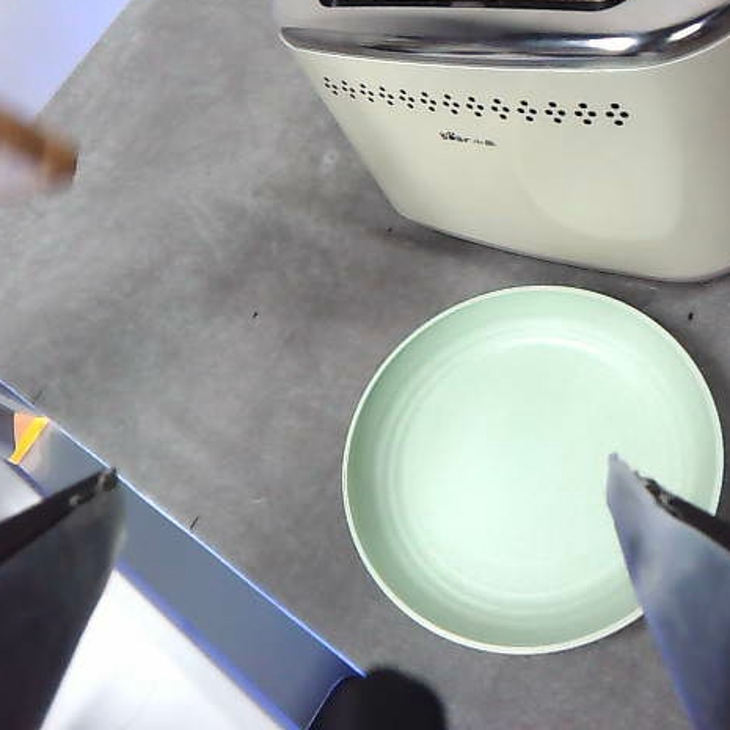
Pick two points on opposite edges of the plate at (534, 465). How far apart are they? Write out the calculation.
Physical size ≈ 20.3 cm
Edge pixels: (415, 621), (640, 313)
Size in the image = √((640 - 415)² + (621 - 313)²) = 381 px
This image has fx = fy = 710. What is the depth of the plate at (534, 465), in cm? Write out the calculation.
Distance = focal length · physical size / size in the image = 710 · 20.3 / 381 = 37.8 cm
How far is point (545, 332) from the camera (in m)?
0.420
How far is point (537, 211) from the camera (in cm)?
38.3
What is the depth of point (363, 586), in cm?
39.7
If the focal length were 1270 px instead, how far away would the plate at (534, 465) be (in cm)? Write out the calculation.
Distance = focal length · physical size / size in the image = 1270 · 20.3 / 381 = 67.7 cm
